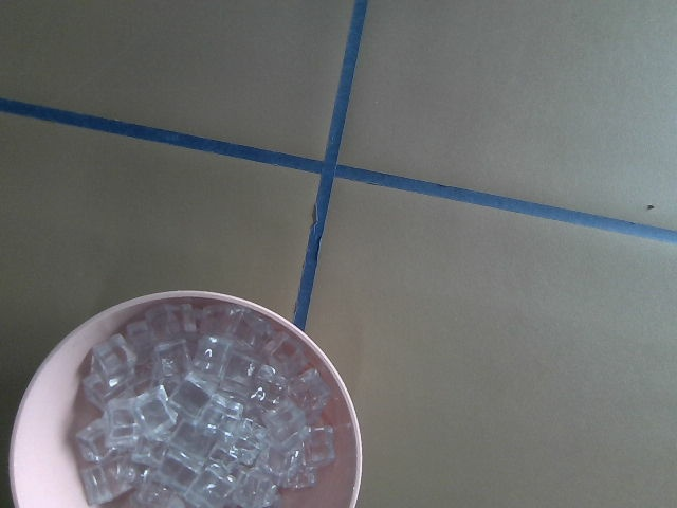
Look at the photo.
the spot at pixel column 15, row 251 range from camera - 36.9 cm.
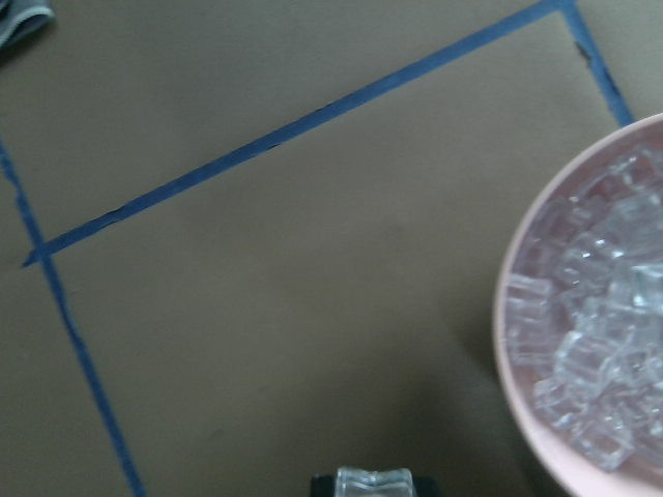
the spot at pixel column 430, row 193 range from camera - 31.7 cm.
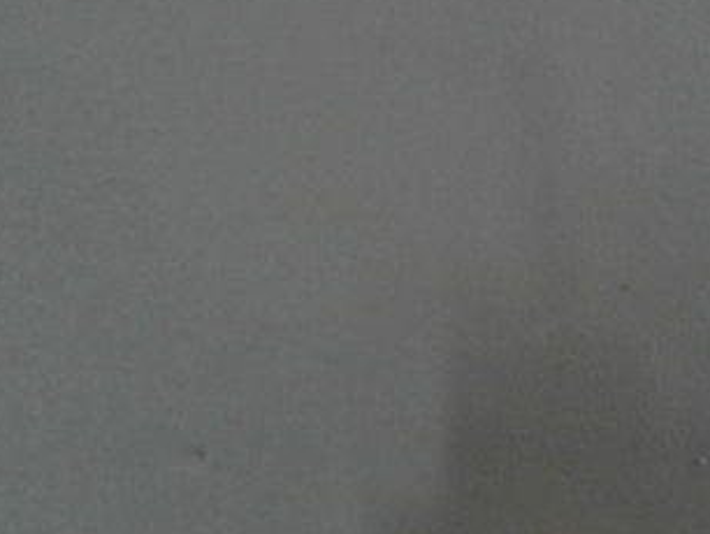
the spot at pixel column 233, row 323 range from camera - 17.0 cm.
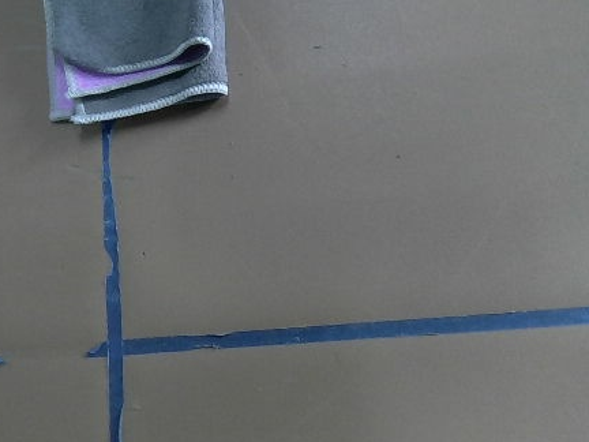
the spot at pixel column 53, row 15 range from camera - 40.5 cm.
